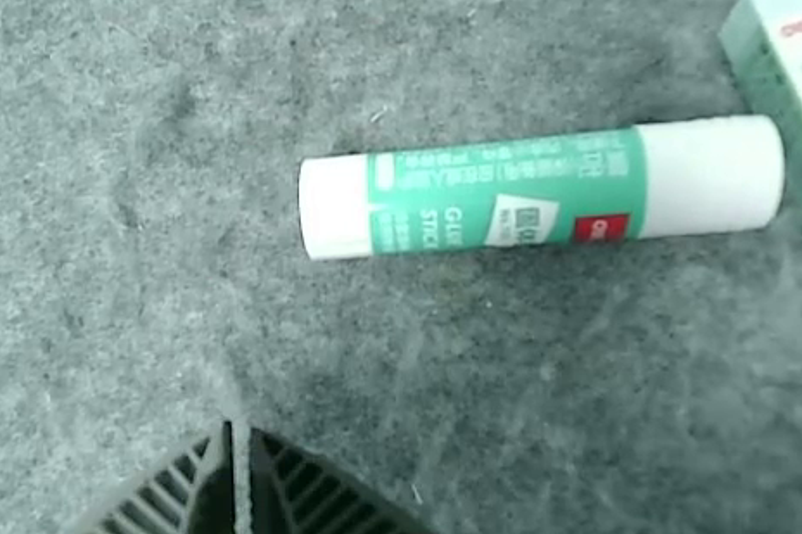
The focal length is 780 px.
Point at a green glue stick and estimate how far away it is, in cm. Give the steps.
Position in the image: (707, 175)
Opposite edges: (301, 210), (784, 170)
Span in the image = √((784 - 301)² + (210 - 170)²) = 485 px
Physical span ≈ 8.0 cm
Depth = focal length · physical span / span in the image = 780 · 8.0 / 485 = 12.9 cm
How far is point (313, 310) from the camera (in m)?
0.16
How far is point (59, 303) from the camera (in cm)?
17.1
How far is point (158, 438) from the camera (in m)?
0.16
